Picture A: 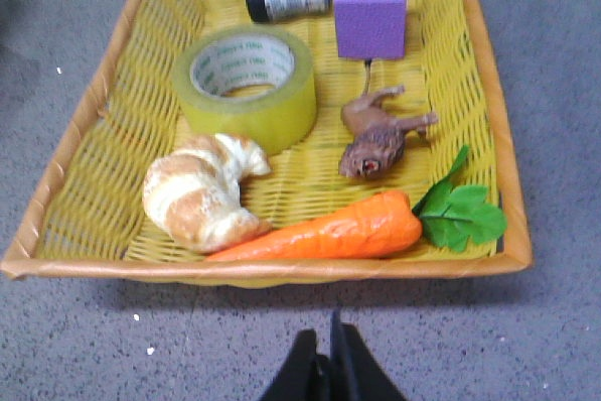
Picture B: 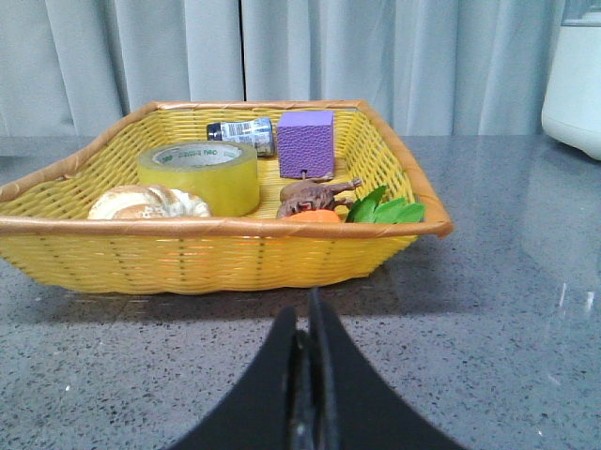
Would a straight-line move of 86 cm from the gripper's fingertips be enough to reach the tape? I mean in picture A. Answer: yes
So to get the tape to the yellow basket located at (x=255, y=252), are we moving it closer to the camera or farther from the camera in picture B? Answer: closer
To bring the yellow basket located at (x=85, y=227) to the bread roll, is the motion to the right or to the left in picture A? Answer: right
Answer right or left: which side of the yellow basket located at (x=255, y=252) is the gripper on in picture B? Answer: right
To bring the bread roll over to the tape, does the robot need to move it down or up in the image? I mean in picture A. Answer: up
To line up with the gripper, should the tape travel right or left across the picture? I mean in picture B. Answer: right
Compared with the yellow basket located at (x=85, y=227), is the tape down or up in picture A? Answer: up
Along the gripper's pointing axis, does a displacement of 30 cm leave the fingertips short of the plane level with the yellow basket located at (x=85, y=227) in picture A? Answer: no
